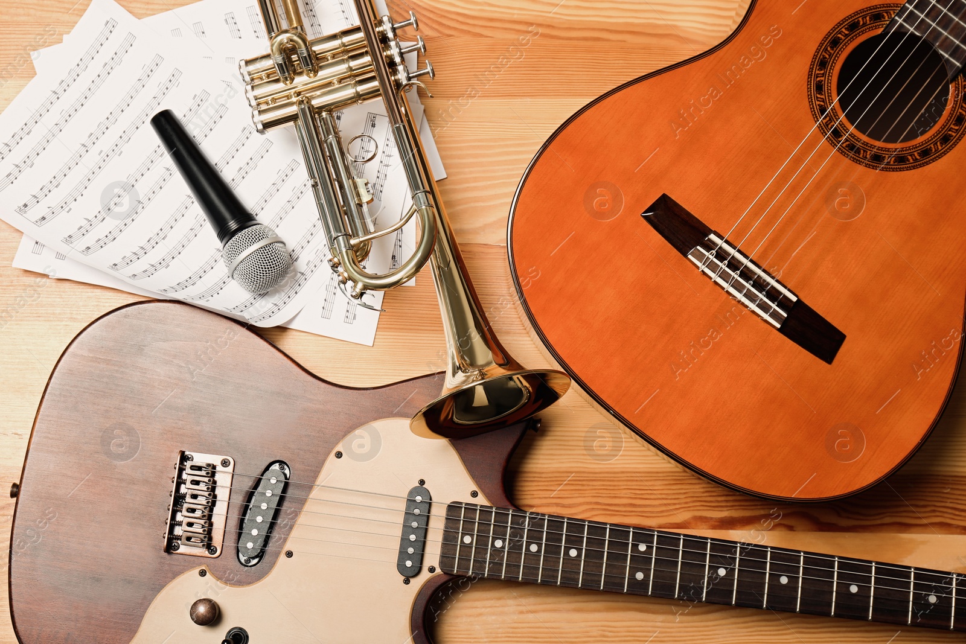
Query: Does the gap between the lens and the guitar bridge plate located at 199,504 exceed 1000 mm?
A: No B: Yes
Result: A
Query: What distance separates the spot at 742,238 from the camera?
A: 177 mm B: 588 mm C: 1070 mm D: 323 mm
Result: B
Query: Distance of the guitar bridge located at 744,279 from the lens?
A: 908 mm B: 581 mm C: 1419 mm
Result: B
Query: I want to know how far the microphone located at 226,212 is from the camera.
A: 1586 mm B: 1007 mm C: 406 mm D: 639 mm
Result: D
Query: Camera distance of the trumpet bell located at 491,404?
A: 574 mm B: 360 mm
Result: A
Query: Looking at this photo, what's the depth of the spot at 14,197?
A: 195 mm B: 356 mm C: 650 mm D: 1187 mm
Result: C
